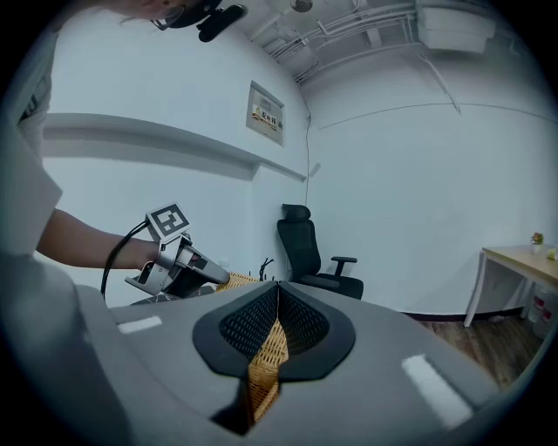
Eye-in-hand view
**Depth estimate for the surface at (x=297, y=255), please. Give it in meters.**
1.017

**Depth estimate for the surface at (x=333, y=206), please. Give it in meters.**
1.323

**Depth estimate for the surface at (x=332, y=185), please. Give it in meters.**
1.329

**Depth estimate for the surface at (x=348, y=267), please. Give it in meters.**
1.204

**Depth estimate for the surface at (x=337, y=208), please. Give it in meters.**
1.296

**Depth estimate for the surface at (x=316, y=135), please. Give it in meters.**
1.391

